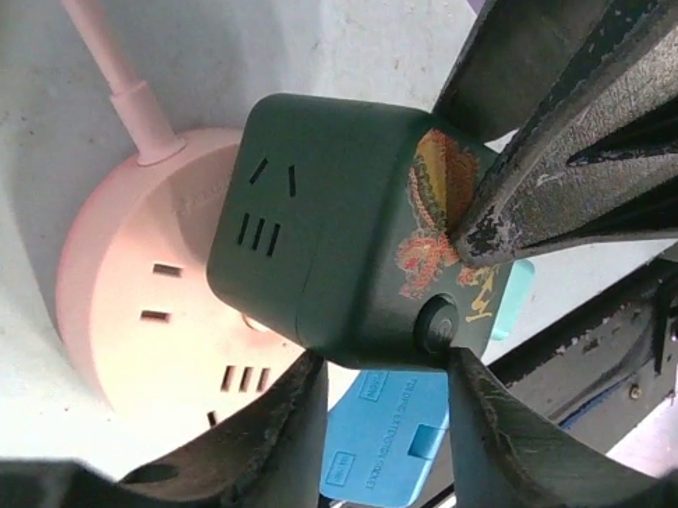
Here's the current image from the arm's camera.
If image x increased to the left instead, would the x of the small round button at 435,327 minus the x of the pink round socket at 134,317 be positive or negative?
negative
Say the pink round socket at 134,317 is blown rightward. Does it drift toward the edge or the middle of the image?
the middle
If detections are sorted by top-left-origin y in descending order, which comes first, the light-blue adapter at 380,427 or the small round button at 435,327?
the light-blue adapter
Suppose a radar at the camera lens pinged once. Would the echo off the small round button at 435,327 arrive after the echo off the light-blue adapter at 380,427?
no
